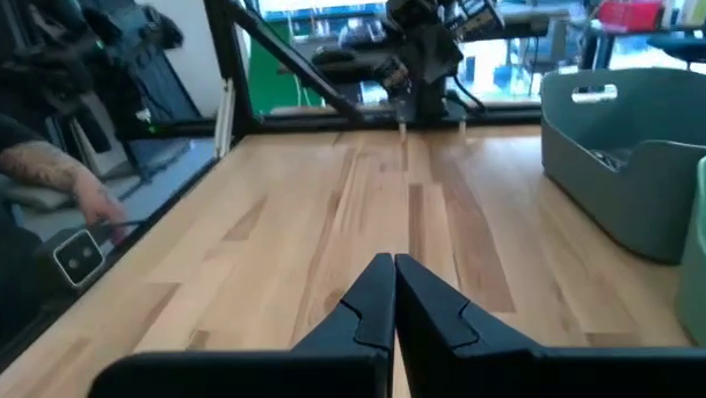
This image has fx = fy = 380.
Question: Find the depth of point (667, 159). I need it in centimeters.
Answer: 28.5 cm.

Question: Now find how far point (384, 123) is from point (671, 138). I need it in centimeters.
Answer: 43.1 cm.

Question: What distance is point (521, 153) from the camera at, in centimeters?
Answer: 56.8 cm.

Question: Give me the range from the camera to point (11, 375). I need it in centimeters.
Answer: 29.8 cm.

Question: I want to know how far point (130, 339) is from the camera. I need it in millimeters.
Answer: 317 mm.

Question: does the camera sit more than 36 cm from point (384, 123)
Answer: Yes.

